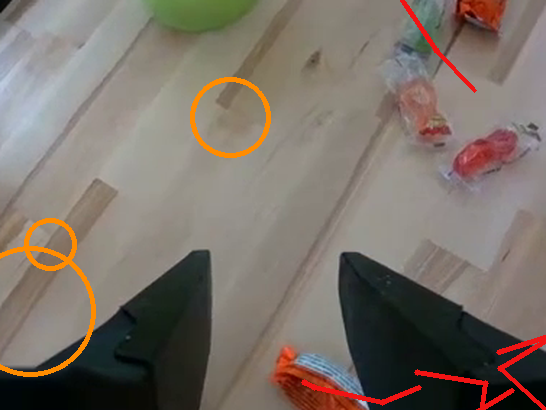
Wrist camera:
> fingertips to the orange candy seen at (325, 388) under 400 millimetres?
Yes
